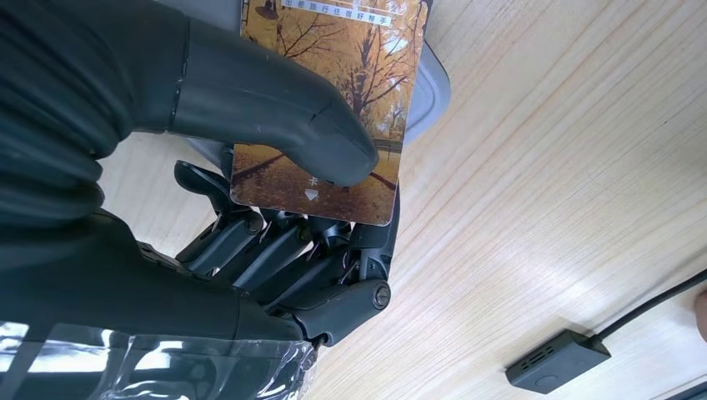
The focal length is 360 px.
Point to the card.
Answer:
(367, 79)

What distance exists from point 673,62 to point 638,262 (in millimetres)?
104

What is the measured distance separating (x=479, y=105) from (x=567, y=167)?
0.167 ft

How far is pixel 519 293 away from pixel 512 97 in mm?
114

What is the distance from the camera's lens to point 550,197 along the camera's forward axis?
0.16m

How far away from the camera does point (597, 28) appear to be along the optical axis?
0.404 ft

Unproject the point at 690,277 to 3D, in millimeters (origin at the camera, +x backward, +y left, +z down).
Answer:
(-192, -182, 39)

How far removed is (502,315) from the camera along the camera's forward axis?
0.21 metres

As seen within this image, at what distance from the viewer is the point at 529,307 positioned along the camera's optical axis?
8.10 inches

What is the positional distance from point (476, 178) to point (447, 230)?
0.03 m

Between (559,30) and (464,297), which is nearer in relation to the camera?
(559,30)

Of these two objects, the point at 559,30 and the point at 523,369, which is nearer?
the point at 559,30

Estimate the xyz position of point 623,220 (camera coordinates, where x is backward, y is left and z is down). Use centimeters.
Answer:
(-17.0, -12.9, 0.7)

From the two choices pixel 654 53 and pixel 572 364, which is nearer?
pixel 654 53

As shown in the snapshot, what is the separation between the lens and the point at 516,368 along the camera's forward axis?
24.0 centimetres

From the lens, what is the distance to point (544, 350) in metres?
0.23

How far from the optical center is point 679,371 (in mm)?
242

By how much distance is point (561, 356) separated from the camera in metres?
0.23
